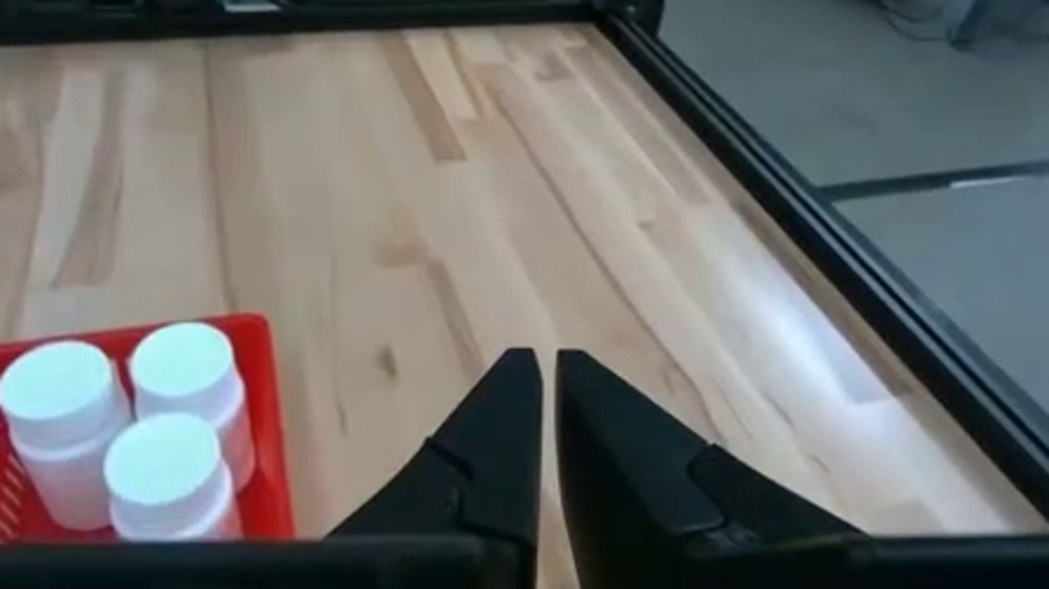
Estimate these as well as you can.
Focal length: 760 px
Q: What's the physical length of the bottle seen at (61, 400), in inches?
A: 2.8
Q: Camera distance of the bottle seen at (61, 400), in inches?
A: 10.2
